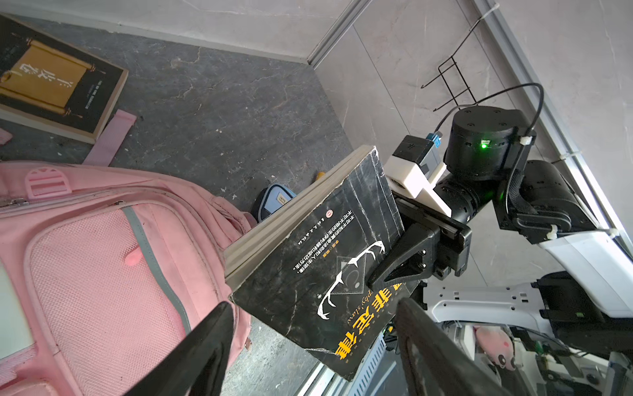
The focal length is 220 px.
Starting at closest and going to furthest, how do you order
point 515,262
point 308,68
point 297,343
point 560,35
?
point 297,343 < point 560,35 < point 515,262 < point 308,68

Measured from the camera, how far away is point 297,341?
19.2 centimetres

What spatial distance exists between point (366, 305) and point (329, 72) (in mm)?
821

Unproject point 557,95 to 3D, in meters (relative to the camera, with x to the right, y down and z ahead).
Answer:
(0.560, -0.199, 0.509)

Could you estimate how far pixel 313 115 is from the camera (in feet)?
2.39

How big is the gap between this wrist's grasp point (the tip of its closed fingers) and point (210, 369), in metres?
0.04

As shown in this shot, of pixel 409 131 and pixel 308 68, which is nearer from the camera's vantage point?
pixel 409 131

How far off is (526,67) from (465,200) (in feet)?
1.61

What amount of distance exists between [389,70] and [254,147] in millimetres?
513

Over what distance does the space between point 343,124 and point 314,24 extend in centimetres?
32.7

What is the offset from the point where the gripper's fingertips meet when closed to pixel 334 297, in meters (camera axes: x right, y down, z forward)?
(0.018, 0.042, 0.109)

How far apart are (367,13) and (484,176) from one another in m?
0.70

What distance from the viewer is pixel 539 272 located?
0.61 meters

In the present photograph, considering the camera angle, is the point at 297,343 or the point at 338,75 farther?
the point at 338,75

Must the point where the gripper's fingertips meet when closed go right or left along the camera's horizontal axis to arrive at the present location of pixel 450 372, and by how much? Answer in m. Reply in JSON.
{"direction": "right", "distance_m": 0.036}

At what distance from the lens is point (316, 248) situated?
174 millimetres

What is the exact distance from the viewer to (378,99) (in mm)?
773

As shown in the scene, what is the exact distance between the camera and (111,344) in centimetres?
23.7

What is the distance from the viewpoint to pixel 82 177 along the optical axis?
285 millimetres

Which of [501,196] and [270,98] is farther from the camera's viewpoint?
[270,98]

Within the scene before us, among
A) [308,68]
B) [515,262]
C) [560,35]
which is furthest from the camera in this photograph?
[308,68]

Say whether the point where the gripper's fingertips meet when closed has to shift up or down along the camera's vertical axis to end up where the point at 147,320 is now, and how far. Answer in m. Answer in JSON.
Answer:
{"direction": "down", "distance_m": 0.094}

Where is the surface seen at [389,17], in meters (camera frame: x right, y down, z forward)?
(0.228, -0.494, 0.686)

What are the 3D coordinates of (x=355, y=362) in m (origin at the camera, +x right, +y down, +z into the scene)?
(0.045, 0.183, 0.249)

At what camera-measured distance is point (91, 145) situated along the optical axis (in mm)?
333

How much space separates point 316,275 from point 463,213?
19.1 cm

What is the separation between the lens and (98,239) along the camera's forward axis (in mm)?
255
